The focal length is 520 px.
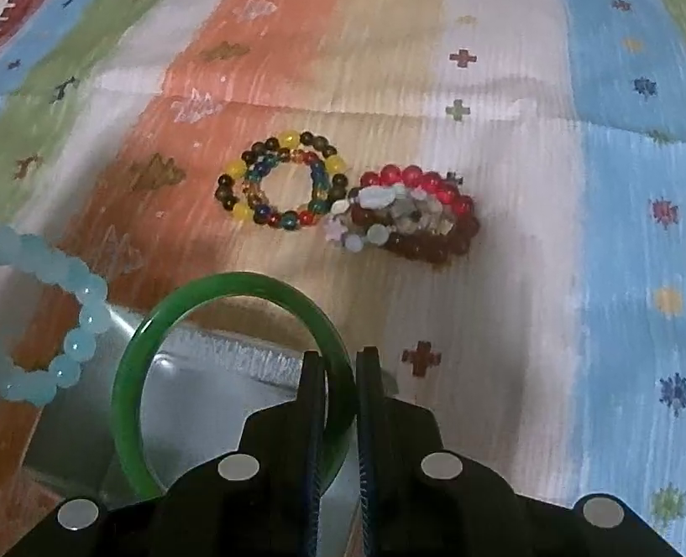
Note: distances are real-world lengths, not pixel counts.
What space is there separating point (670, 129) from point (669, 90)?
0.047 meters

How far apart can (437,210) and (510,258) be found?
0.171 ft

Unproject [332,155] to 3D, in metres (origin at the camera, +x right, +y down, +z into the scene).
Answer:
(-0.007, -0.079, 0.326)

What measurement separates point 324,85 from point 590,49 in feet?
0.706

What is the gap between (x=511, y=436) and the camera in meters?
0.228

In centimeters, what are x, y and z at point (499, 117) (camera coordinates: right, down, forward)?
(10.4, -10.6, 32.1)

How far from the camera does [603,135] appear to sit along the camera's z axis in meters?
0.303

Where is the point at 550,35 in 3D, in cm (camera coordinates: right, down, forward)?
(16.8, -19.5, 36.0)

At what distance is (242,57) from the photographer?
1.256 feet

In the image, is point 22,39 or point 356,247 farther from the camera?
point 22,39

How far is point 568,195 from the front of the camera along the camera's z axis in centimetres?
28.7

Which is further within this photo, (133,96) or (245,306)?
(133,96)

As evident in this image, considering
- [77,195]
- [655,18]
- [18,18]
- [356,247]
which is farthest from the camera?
[18,18]

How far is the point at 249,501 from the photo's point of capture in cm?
7.5

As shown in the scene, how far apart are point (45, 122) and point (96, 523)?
41.9cm

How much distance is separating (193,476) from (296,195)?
25.2cm

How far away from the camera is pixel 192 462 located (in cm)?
23.7

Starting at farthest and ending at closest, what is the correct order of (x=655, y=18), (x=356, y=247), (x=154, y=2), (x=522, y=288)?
(x=154, y=2) → (x=655, y=18) → (x=356, y=247) → (x=522, y=288)

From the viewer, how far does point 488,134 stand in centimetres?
31.6

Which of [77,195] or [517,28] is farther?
[517,28]

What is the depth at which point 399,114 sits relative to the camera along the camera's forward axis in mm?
335

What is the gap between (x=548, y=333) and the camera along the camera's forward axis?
0.252 m
